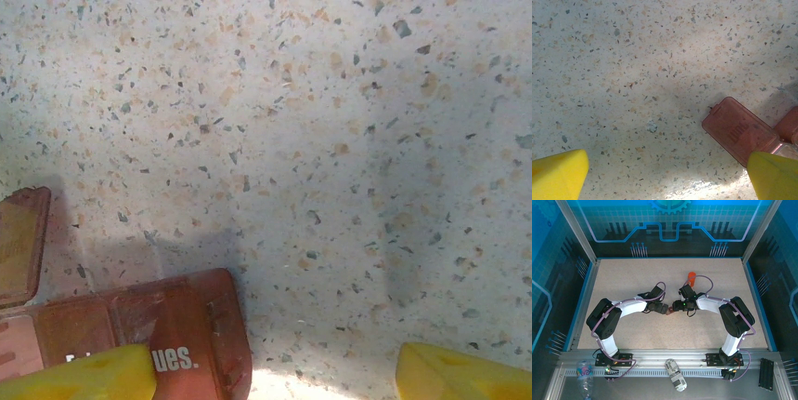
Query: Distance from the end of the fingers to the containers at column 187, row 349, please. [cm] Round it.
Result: 2 centimeters
